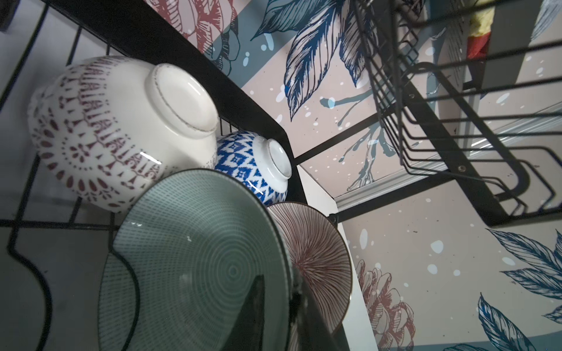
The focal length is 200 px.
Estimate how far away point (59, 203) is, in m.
0.122
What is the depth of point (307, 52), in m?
0.382
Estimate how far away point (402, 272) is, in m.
0.593
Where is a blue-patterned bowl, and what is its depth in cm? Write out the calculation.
Location: (252, 158)
Endpoints: (222, 138), (287, 184)
Size in the image = √((287 - 222)² + (184 - 138)²) = 80 px
True size ≈ 8.8 cm
Distance = focal length × true size / size in the image = 200 × 8.8 / 80 = 22.0 cm
